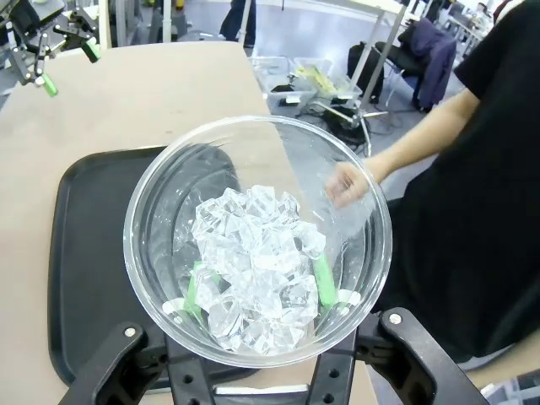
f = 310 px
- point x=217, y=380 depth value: 11 inches
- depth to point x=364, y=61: 78 inches
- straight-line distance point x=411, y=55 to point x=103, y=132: 96 inches
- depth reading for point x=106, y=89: 21 inches
